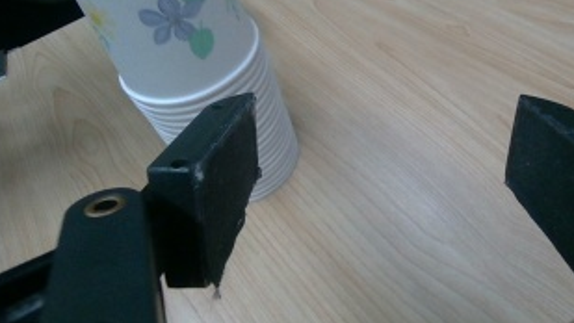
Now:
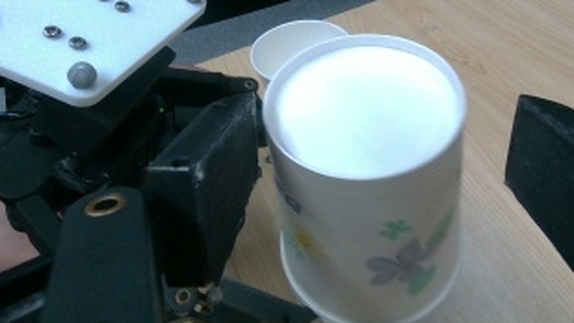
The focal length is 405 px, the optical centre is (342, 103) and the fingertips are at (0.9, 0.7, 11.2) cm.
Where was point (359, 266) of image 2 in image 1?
[137, 23]
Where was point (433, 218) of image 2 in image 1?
out of view
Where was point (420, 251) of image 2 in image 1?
[180, 5]
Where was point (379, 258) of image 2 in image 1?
[146, 11]
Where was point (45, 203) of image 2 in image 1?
out of view
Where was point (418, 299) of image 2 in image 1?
[212, 65]
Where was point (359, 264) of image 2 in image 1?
[135, 20]
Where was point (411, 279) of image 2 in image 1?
[188, 37]
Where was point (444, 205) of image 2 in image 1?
out of view
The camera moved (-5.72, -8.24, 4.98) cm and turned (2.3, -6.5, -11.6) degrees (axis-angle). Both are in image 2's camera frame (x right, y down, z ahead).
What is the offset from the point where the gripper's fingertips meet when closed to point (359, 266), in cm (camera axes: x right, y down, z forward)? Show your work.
Match in image 1: (137, 23)
Lens distortion: small
Corrected for the turn = (137, 23) rotated by (-2.3, 6.5, 11.6) degrees = (210, 10)
Disparity in y = 10 − 266 = -256 px
Pixels from centre = 10 − 103 = -93 px
Depth = (focal length × move down − pixels from centre × move ahead) / disparity = (405 × (-8.24) − (-93) × 4.98) / (-256) = (-3337.2 − (-463.14)) / (-256) = -2874.06 / (-256) = 11.2 cm
Right of the camera = (x − centre x) × depth / focal length = (359 − 342) × 11.2 / 405 = 0.5 cm
Down from the camera = (y − centre y) × depth / focal length = (266 − 103) × 11.2 / 405 = 4.5 cm
Offset = (right, down, depth) − fingertips = (0.5, 4.5, 11.2) − (0.9, 0.7, 11.2) = (-0.4, 3.8, 0.0) cm
Between the fingers? no
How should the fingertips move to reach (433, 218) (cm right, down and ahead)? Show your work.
Match in image 1: out of view, so can't triangulate
Estimated depth ≈ 9.8 cm
Right of the camera = (x − centre x) × depth / focal length = (433 − 342) × 9.8 / 405 = 2.2 cm
Down from the camera = (y − centre y) × depth / focal length = (218 − 103) × 9.8 / 405 = 2.8 cm
Offset = (right, down, depth) − fingertips = (2.2, 2.8, 9.8) − (0.9, 0.7, 11.2) = (1.3, 2.1, -1.4) cm
Between the fingers? maybe
